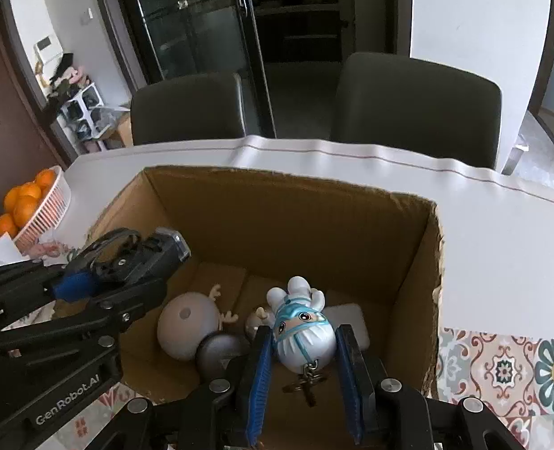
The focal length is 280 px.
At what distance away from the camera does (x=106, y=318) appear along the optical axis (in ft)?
0.33

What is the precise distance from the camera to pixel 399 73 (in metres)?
0.49

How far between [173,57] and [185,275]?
5.263 feet

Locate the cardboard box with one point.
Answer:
[416,268]

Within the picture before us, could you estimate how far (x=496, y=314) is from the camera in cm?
22.3

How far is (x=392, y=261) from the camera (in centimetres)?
19.3

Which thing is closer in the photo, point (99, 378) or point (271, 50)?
point (99, 378)

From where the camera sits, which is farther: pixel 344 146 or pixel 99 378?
pixel 344 146

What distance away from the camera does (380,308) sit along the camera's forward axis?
0.24 meters

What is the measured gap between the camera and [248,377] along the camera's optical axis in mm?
77

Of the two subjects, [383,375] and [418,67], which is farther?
[418,67]

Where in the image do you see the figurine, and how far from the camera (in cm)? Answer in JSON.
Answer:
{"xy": [302, 335], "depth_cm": 9.9}

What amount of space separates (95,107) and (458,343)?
7.002 ft

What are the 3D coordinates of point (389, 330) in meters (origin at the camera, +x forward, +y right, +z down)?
(0.219, 0.100, 0.093)

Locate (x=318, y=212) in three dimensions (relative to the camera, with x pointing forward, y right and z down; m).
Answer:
(0.185, 0.028, -0.009)

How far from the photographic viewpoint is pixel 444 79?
1.486 ft

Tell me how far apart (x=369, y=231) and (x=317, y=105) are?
7.042ft

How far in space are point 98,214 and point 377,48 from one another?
53.69 inches

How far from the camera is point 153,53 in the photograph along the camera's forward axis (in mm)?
1326
